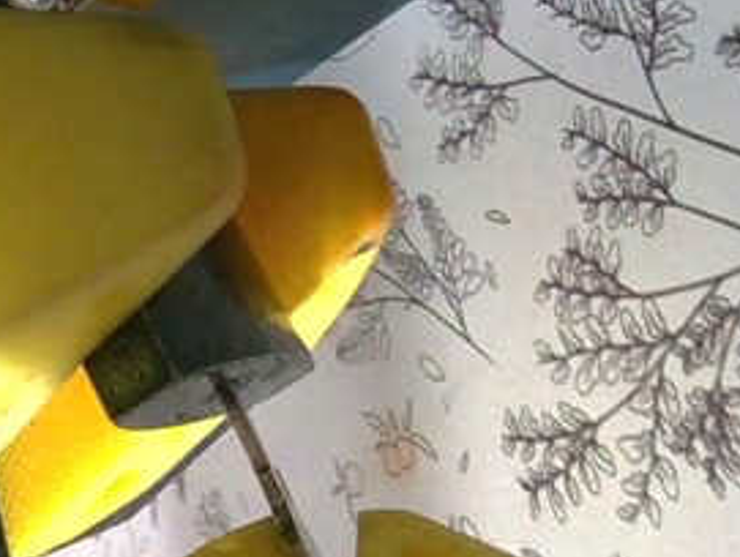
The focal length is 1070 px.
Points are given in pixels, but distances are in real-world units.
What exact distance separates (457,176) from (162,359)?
0.257 ft

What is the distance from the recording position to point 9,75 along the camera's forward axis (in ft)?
0.24

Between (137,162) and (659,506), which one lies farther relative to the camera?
(659,506)

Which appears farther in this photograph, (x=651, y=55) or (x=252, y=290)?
(x=651, y=55)

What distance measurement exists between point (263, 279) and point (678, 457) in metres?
0.05

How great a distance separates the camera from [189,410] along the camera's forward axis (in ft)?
0.31

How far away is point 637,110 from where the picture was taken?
0.12m

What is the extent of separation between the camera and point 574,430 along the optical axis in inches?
5.40

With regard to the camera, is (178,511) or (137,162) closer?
(137,162)

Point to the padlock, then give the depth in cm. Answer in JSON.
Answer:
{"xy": [178, 350], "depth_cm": 8.5}

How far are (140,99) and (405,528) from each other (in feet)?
0.13

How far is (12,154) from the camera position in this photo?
71mm

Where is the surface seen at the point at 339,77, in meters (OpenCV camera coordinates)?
(-0.005, -0.034, 0.179)

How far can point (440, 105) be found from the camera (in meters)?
0.16

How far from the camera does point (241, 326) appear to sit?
0.09 meters

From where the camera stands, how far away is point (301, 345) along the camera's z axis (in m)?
0.10

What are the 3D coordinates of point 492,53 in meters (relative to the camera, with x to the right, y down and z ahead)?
(0.017, -0.031, 0.146)

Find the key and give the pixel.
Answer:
[268, 470]

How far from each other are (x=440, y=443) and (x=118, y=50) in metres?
0.10
